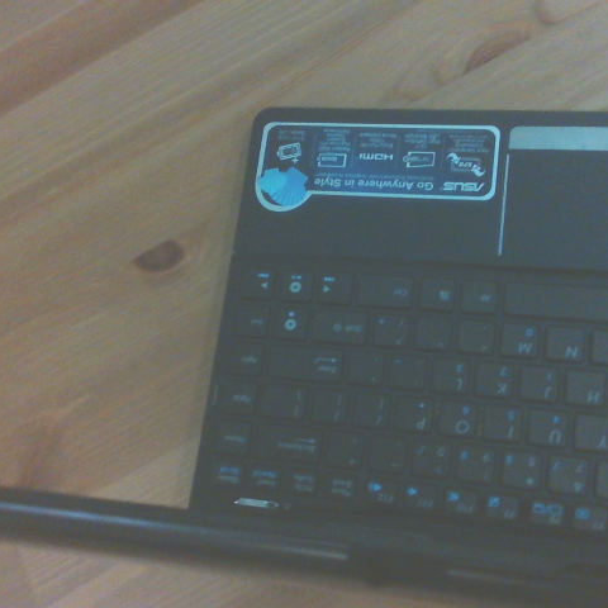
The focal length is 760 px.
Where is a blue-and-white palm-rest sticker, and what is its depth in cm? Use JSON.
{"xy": [375, 162], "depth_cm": 34.7}
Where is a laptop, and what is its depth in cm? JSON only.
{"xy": [481, 394], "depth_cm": 31.6}
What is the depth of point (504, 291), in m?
0.32
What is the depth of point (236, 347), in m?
0.34
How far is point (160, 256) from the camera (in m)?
0.37
